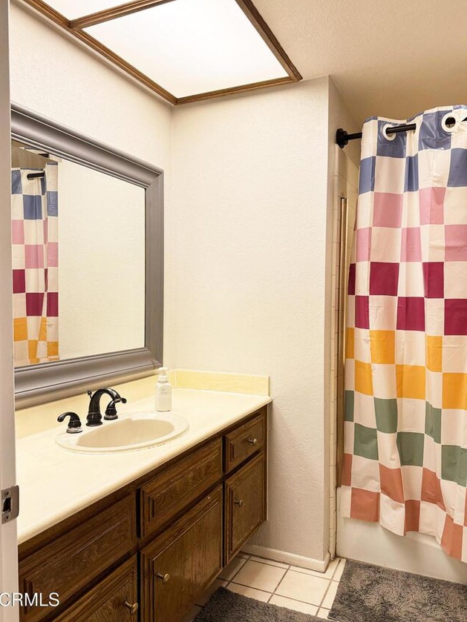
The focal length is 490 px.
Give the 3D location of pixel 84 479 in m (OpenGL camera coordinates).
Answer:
(-0.40, -0.46, -1.32)

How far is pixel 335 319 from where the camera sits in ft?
7.94

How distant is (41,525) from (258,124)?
78.5 inches

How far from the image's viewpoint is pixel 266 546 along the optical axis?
96.0 inches

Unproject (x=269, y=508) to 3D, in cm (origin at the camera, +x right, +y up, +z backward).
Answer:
(18, -99, -243)

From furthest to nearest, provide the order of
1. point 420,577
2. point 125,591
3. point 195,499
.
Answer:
point 420,577 > point 195,499 > point 125,591

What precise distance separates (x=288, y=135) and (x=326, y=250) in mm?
590

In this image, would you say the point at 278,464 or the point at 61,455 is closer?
the point at 61,455

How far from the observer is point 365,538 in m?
2.40

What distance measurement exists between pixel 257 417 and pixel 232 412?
0.23 meters

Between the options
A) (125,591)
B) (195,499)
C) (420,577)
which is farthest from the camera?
(420,577)

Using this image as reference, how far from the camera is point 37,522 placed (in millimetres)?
1071

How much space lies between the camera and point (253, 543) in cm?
247

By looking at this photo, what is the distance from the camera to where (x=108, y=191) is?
2.08 meters

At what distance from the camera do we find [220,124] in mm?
2466

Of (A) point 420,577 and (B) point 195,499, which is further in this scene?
(A) point 420,577

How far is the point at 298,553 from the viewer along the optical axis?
2369 mm

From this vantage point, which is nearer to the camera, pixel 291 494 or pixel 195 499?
pixel 195 499

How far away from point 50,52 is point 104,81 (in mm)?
299

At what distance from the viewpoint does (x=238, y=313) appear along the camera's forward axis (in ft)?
8.07

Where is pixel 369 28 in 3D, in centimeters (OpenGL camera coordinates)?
(51, 106, -183)

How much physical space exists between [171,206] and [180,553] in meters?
1.67

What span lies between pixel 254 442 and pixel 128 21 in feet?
5.89
